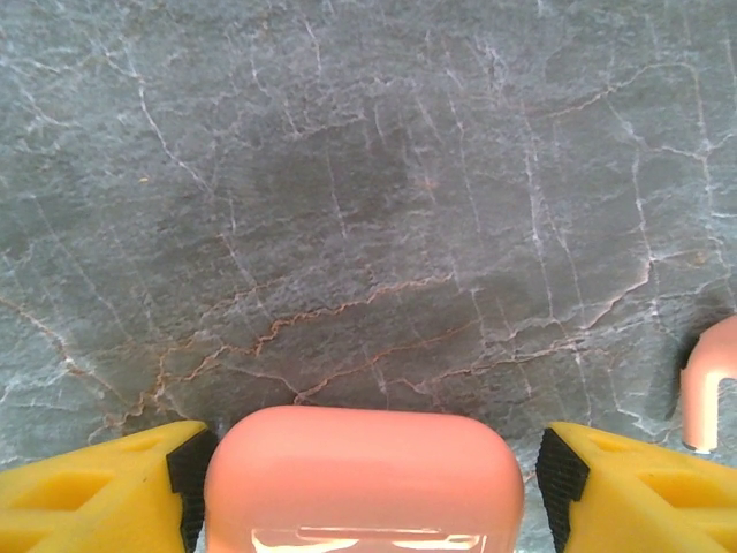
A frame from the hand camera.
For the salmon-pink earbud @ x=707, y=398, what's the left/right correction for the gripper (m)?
Just about 0.070 metres to the right.
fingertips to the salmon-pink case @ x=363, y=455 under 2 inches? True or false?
True
